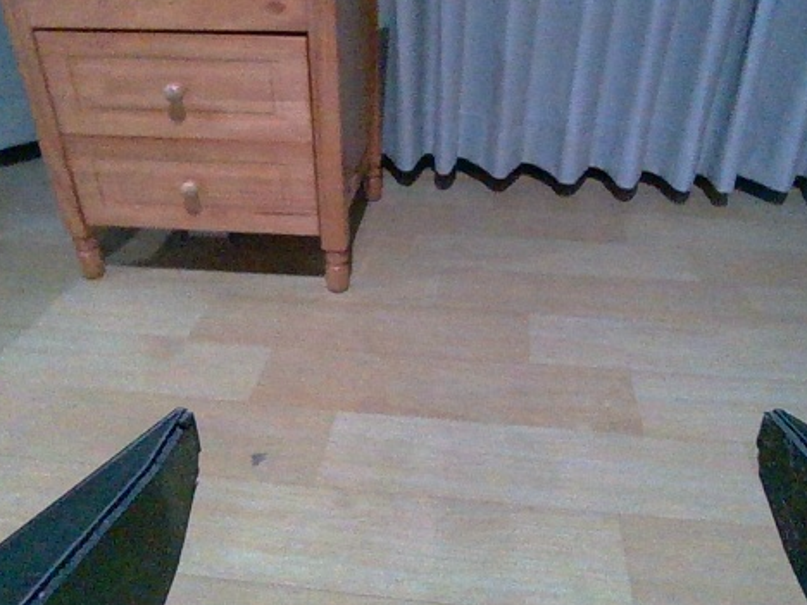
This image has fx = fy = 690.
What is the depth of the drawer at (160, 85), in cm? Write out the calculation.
Actual size: about 36.2 cm
Endpoints: (47, 83), (308, 89)
Apparent size = sqrt((308 - 47)^2 + (89 - 83)^2) = 261 px
Depth = focal length * actual size / apparent size = 690 * 36.2 / 261 = 95.7 cm
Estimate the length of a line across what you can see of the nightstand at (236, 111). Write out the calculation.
Actual size: about 55.1 cm
Endpoints: (33, 111), (380, 111)
Apparent size = 380 - 33 = 347 px
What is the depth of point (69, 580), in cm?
7.0
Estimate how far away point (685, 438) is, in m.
0.861
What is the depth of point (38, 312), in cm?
106.4
